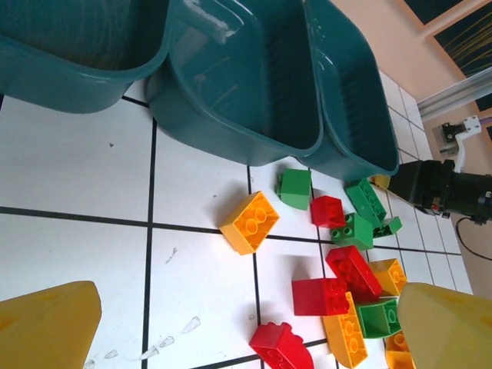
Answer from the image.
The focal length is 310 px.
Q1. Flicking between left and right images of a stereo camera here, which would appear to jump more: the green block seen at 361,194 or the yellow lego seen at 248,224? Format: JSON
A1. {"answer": "the yellow lego"}

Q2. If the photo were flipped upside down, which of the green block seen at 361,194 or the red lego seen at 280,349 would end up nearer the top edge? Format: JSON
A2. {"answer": "the red lego"}

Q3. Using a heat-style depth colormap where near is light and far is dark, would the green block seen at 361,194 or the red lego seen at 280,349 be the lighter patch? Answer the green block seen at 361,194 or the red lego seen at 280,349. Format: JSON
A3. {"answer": "the red lego"}

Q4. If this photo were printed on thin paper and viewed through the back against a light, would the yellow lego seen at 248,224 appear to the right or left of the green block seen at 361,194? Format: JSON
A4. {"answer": "right"}

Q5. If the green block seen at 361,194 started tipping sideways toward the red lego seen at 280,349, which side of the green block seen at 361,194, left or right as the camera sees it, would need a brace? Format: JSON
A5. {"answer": "left"}

